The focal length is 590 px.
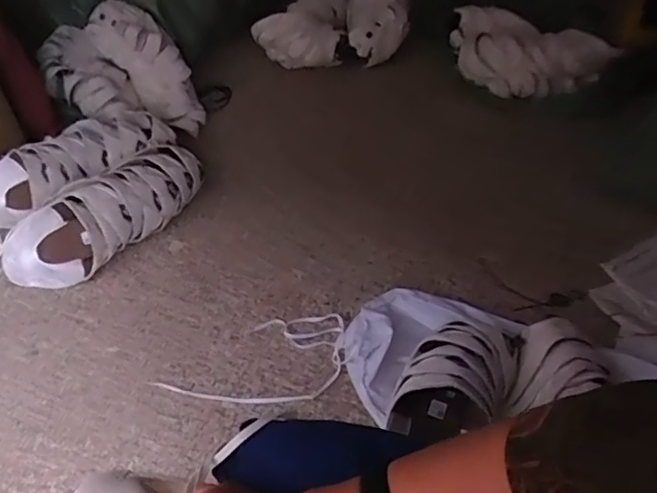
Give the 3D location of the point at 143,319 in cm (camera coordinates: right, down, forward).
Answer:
(-35.9, 14.1, 112.2)

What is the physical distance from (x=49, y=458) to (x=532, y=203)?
993 millimetres

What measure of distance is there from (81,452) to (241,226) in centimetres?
56.1

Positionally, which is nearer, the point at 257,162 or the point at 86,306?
the point at 86,306

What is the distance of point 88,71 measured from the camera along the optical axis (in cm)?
152.2

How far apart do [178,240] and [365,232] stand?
402 millimetres

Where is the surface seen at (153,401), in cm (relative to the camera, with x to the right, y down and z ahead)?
(-30.6, 27.2, 100.7)

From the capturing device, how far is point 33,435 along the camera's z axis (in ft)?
3.17

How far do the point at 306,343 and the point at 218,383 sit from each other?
17.4 centimetres

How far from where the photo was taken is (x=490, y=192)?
121.0 centimetres

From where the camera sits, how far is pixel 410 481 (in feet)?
1.28

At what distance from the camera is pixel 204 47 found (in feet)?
5.31

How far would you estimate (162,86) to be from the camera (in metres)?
1.51

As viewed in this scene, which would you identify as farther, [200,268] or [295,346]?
[200,268]

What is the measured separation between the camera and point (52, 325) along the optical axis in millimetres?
1118

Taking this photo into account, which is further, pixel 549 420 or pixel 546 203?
pixel 546 203

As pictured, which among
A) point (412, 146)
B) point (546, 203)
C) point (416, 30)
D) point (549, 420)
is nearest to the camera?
point (549, 420)

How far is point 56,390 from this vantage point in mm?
1028

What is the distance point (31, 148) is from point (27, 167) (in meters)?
0.05

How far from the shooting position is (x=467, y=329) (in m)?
0.94

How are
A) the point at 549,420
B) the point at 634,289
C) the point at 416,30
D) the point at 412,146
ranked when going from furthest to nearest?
the point at 416,30
the point at 412,146
the point at 634,289
the point at 549,420

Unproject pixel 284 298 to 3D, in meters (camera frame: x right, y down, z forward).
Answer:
(-0.087, 0.101, 1.147)

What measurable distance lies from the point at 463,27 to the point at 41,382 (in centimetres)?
121.5
